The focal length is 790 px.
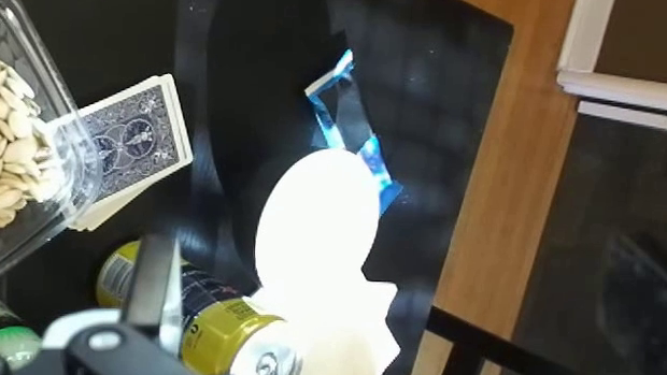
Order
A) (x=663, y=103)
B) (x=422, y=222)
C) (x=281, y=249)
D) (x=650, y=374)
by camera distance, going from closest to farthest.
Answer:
(x=650, y=374), (x=281, y=249), (x=422, y=222), (x=663, y=103)

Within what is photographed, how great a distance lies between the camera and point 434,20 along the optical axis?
67.1cm

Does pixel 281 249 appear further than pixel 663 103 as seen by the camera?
No

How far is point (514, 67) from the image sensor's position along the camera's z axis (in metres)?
2.179

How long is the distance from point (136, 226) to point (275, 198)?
9.6 cm

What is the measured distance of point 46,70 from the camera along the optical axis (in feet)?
1.282

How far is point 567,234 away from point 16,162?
237.2cm

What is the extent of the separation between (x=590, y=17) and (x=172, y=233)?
192.7cm

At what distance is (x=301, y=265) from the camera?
0.538 m

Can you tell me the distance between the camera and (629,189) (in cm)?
280.0

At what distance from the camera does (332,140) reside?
60.6 centimetres

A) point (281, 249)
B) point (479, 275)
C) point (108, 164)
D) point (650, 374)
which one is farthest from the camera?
point (479, 275)

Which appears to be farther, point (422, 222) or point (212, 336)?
point (422, 222)

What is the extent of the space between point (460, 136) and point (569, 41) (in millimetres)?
1663

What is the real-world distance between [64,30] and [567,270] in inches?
94.54

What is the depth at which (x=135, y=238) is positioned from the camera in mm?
515

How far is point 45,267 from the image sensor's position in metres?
0.473

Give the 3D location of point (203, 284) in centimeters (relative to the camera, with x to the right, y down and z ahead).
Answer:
(-7.6, 5.6, 45.6)

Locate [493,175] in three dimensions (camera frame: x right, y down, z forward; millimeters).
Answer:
(433, -33, 2235)

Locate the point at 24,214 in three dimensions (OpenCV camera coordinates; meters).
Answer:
(-0.161, 0.014, 0.396)

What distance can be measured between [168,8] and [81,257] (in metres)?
0.168

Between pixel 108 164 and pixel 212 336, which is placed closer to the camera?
pixel 212 336

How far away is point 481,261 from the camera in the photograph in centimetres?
228.3
